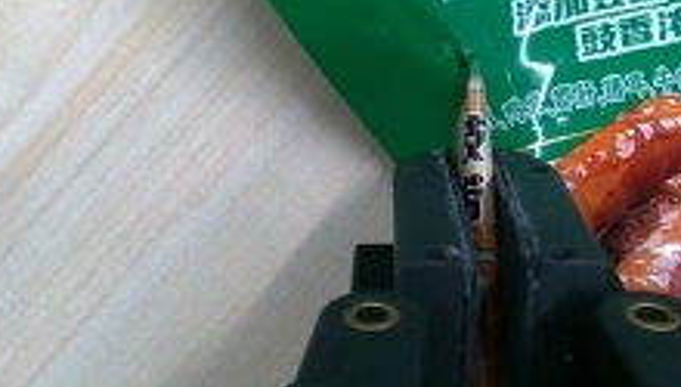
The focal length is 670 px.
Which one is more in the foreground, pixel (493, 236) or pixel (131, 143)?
pixel (493, 236)
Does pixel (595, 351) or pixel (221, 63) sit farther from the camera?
pixel (221, 63)
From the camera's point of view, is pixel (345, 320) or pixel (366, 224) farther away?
pixel (366, 224)
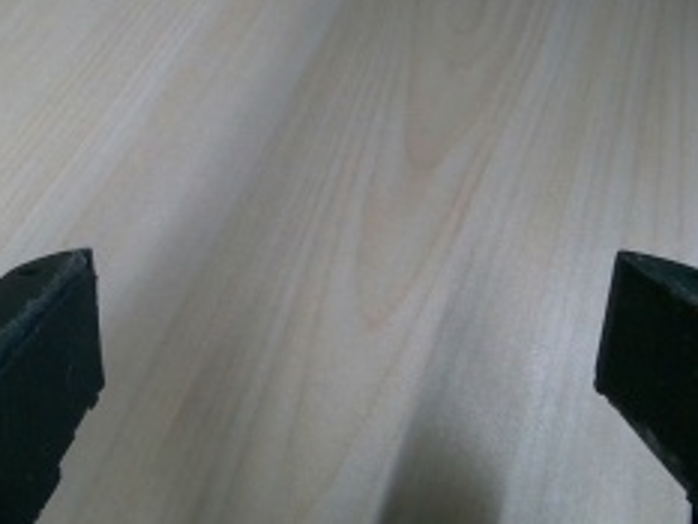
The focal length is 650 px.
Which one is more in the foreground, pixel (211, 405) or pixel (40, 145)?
pixel (211, 405)
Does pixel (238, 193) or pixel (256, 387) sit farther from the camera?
pixel (238, 193)
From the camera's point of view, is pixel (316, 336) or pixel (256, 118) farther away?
pixel (256, 118)
